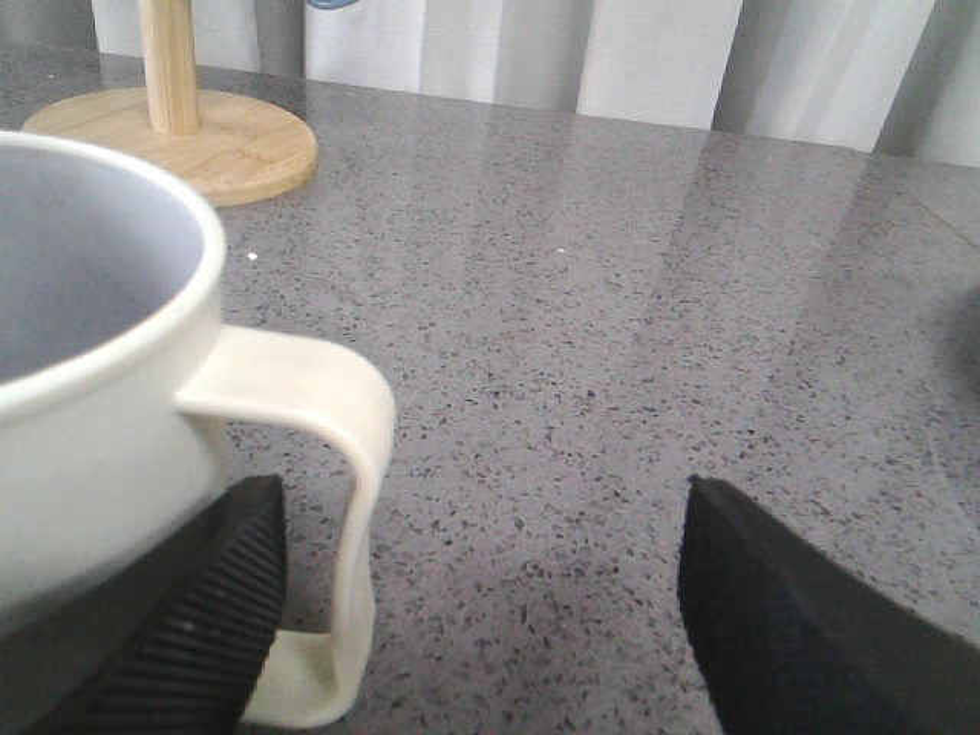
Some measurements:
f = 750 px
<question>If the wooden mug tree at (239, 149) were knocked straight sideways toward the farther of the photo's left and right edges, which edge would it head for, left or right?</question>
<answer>Right</answer>
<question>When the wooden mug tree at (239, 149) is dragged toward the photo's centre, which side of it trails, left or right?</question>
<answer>Left</answer>
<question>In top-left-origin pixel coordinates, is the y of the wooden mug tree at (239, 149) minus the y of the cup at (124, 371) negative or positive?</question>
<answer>Negative</answer>
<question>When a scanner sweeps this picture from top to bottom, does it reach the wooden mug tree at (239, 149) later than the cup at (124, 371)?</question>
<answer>No</answer>
